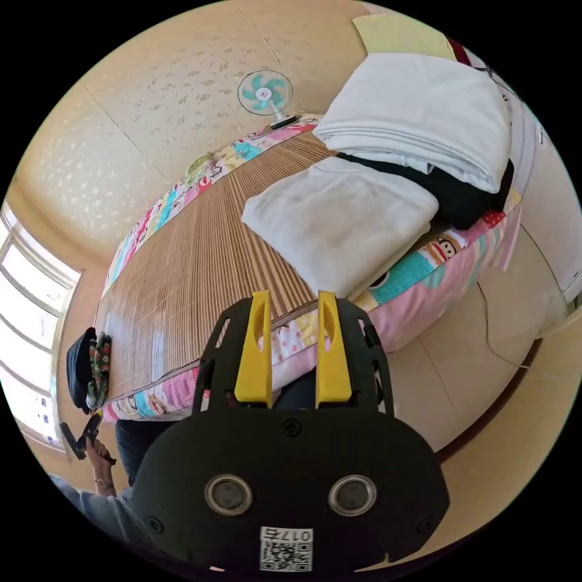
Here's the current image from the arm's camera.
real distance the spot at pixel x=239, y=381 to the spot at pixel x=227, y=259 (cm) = 35.3
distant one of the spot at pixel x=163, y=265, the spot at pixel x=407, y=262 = spot at pixel x=163, y=265
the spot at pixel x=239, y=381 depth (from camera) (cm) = 6.4
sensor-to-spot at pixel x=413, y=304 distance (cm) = 20.7
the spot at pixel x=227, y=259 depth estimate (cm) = 37.2
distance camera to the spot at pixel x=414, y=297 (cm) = 20.5
